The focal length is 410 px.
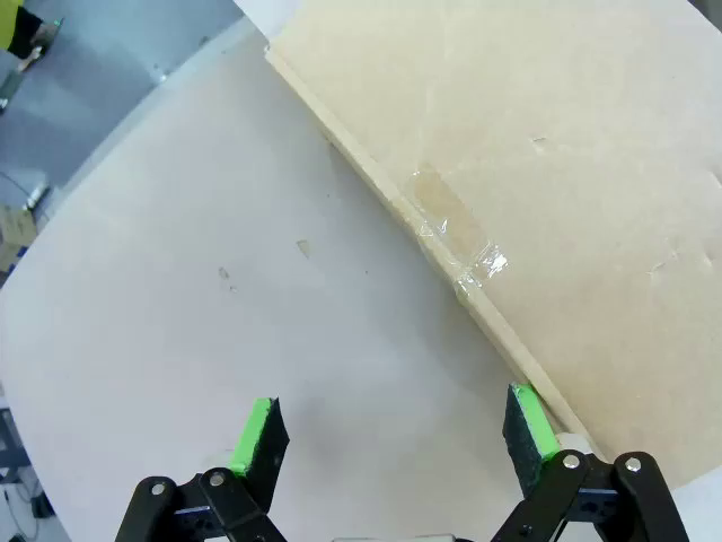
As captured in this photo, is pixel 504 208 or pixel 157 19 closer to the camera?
pixel 504 208

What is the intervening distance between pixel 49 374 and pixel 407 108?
37.2cm

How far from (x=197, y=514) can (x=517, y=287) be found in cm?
11.5

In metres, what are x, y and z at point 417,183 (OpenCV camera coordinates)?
(0.020, -0.032, 0.137)

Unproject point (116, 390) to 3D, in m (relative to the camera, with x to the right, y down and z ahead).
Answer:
(-0.191, 0.088, 0.273)

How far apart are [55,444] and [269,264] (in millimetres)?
279

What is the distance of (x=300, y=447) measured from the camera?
24.0 cm

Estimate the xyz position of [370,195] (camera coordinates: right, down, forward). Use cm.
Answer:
(0.6, -5.1, 25.3)

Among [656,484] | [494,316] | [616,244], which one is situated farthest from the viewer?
[494,316]

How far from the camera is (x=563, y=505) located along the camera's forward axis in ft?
0.237

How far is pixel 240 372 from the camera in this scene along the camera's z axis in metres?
0.254

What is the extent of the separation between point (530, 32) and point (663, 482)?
0.440 ft

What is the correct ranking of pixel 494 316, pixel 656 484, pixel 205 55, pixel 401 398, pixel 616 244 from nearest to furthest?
1. pixel 656 484
2. pixel 616 244
3. pixel 494 316
4. pixel 401 398
5. pixel 205 55

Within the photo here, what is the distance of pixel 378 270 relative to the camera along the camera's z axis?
24.5 centimetres

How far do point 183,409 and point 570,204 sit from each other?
0.265 meters

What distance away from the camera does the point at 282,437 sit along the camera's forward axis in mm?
134

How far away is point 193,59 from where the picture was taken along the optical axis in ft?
4.836

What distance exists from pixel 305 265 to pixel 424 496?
0.161 meters

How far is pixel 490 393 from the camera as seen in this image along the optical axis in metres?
0.224

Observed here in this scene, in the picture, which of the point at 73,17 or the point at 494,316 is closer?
the point at 494,316

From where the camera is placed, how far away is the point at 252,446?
110 millimetres

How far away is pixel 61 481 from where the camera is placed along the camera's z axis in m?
0.277

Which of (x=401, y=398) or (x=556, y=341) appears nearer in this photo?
(x=556, y=341)
